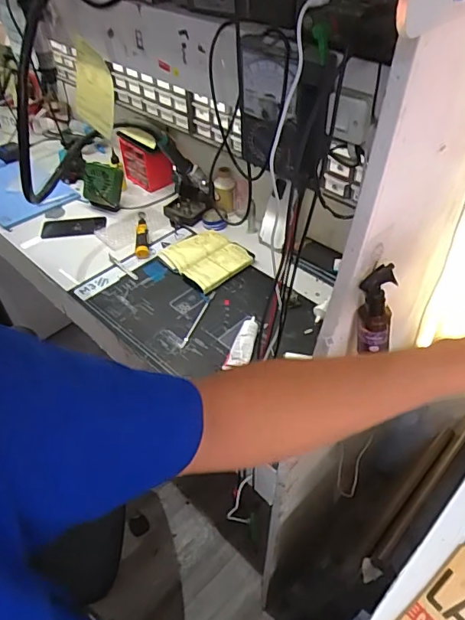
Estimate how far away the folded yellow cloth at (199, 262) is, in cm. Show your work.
Edges: (158, 255), (253, 260)
Real size ≈ 22.1 cm
Size in the image = √((253 - 158)² + (260 - 255)²) = 95 px
Focal length ≈ 470 px
Depth = focal length × real size / size in the image = 470 × 22.1 / 95 = 109.3 cm
